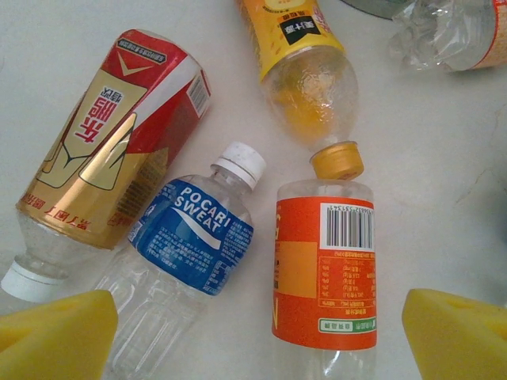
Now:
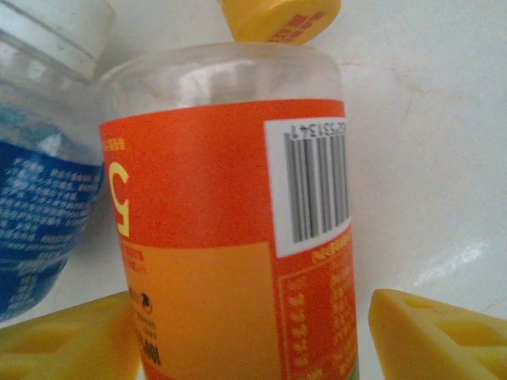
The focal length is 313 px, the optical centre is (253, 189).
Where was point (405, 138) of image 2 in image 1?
[400, 228]
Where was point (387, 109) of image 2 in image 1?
[389, 213]
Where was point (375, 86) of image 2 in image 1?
[382, 201]
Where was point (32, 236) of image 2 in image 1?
[233, 255]
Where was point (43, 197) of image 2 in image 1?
[238, 239]
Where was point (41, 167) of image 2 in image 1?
[241, 226]
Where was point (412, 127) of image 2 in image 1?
[403, 222]
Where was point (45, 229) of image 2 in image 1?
[236, 253]
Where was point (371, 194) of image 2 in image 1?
[383, 257]
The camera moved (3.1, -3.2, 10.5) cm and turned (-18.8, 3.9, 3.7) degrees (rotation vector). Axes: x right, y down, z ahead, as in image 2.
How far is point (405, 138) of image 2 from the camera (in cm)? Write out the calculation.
Match in image 1: (400, 228)
Lens distortion: small
With the camera's turn undone = (400, 228) rotated by (18.8, -3.9, -3.7) degrees = (376, 116)
Shift in x = 376 - 405 = -29 px
Pixels from centre = 376 - 253 = 123 px
Depth = (focal length × move right - pixels from centre × move ahead) / shift = (313 × 3.1 - 123 × 10.5) / (-29) = (970.3 - 1291.5) / (-29) = -321.2 / (-29) = 11.1 cm
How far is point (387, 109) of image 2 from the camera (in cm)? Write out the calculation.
Match in image 1: (389, 213)
Lens distortion: small
With the camera's turn undone = (389, 213) rotated by (18.8, -3.9, -3.7) degrees = (366, 101)
Shift in x = 366 - 387 = -21 px
Pixels from centre = 366 - 253 = 113 px
Depth = (focal length × move right - pixels from centre × move ahead) / shift = (313 × 3.1 - 113 × 10.5) / (-21) = (970.3 - 1186.5) / (-21) = -216.2 / (-21) = 10.3 cm
